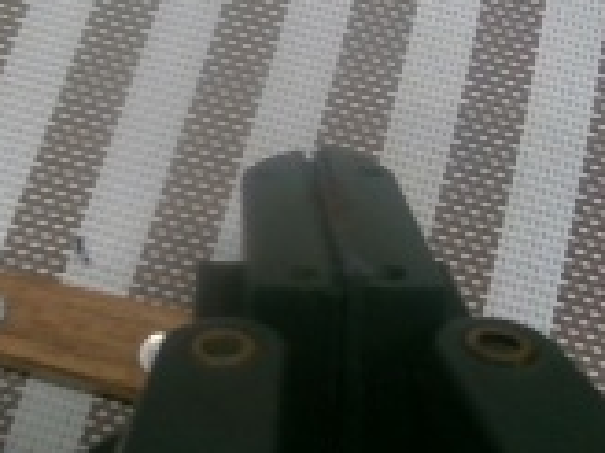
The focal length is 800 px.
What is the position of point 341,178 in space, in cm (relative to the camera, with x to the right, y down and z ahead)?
(0.5, -0.6, 10.5)

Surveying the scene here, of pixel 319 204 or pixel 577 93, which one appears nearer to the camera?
pixel 319 204

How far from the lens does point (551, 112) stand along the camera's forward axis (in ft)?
0.472

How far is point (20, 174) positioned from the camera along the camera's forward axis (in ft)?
0.438

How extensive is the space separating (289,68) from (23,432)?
75mm

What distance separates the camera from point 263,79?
141 millimetres

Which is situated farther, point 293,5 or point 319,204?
point 293,5

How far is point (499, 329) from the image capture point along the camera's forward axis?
0.252 ft

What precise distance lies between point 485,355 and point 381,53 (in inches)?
3.24

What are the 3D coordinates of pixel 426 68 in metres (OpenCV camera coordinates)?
(0.022, -0.028, 0.144)

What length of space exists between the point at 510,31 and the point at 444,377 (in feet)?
0.304

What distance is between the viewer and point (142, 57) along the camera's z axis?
14.0 cm

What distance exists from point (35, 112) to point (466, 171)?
0.248 feet

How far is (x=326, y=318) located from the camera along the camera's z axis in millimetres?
82

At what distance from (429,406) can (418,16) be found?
0.293 feet

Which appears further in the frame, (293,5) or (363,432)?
(293,5)

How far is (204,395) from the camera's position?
6.6 centimetres

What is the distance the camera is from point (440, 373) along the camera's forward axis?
0.238ft

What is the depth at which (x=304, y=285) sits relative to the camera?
0.081 meters

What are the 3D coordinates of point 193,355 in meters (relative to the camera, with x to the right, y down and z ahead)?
(-0.010, 0.011, 0.071)

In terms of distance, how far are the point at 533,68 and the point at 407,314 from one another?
0.080 meters
